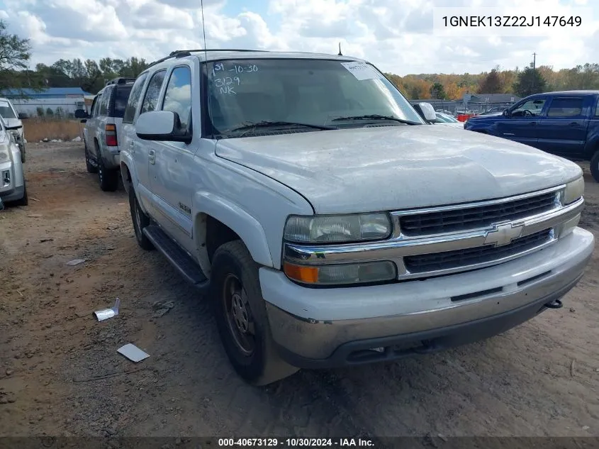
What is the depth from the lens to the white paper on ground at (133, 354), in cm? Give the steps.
Edge pixels: (117, 349), (149, 356)
Physical size across the line of sight ≈ 23.3 cm
Size in the image = √((149 - 117)² + (356 - 349)²) = 33 px
Focal length ≈ 490 px
Depth = focal length × physical size / size in the image = 490 × 23.3 / 33 = 346.0 cm
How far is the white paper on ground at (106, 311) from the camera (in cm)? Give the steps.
Edge pixels: (94, 316), (120, 301)
Physical size across the line of sight ≈ 25.2 cm
Size in the image = √((120 - 94)² + (316 - 301)²) = 30 px
Depth = focal length × physical size / size in the image = 490 × 25.2 / 30 = 411.6 cm
